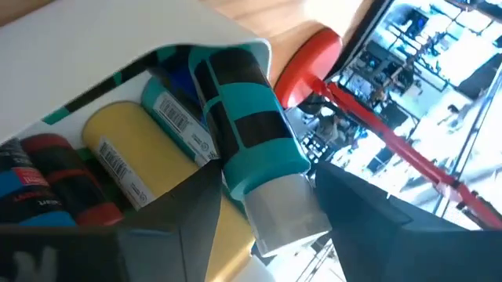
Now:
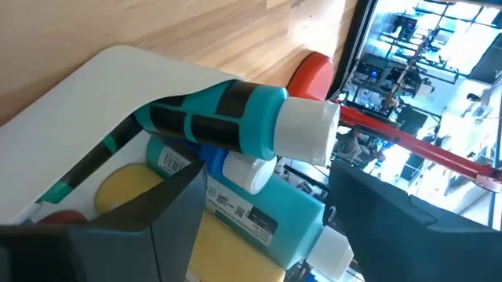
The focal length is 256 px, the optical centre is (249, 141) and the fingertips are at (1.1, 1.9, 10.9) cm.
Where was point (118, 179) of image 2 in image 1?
[111, 114]
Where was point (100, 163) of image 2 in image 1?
[100, 94]
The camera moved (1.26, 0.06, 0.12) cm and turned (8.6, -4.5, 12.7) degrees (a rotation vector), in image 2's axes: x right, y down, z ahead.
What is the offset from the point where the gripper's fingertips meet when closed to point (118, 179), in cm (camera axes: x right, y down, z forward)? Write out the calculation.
In image 1: (111, 114)
Lens distortion: small
Without the rotation = (111, 114) rotated by (-8.6, 4.5, -12.7) degrees = (137, 180)
Disparity in x = 137 − 118 = 19 px
Pixels from centre = 137 − 249 = -112 px
Depth = (focal length × move right − pixels from centre × move ahead) / disparity = (256 × 1.26 − (-112) × 0.12) / 19 = (322.56 − (-13.44)) / 19 = 336 / 19 = 17.7 cm
Right of the camera = (x − centre x) × depth / focal length = (118 − 249) × 17.7 / 256 = -9.1 cm
Down from the camera = (y − centre y) × depth / focal length = (179 − 141) × 17.7 / 256 = 2.6 cm
From the fingertips = (right, down, depth) − fingertips = (-9.1, 2.6, 17.7) − (1.1, 1.9, 10.9) = (-10.2, 0.7, 6.8) cm
Between the fingers? no
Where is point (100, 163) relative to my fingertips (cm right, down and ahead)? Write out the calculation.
In image 1: (100, 94)
Lens distortion: small
Without the rotation = (100, 94) rotated by (-8.6, 4.5, -12.7) degrees = (124, 164)
Disparity in x = 124 − 100 = 24 px
Pixels from centre = 124 − 249 = -125 px
Depth = (focal length × move right − pixels from centre × move ahead) / disparity = (256 × 1.26 − (-125) × 0.12) / 24 = (322.56 − (-15)) / 24 = 337.56 / 24 = 14.1 cm
Right of the camera = (x − centre x) × depth / focal length = (100 − 249) × 14.1 / 256 = -8.2 cm
Down from the camera = (y − centre y) × depth / focal length = (163 − 141) × 14.1 / 256 = 1.2 cm
From the fingertips = (right, down, depth) − fingertips = (-8.2, 1.2, 14.1) − (1.1, 1.9, 10.9) = (-9.3, -0.7, 3.2) cm
Between the fingers? no
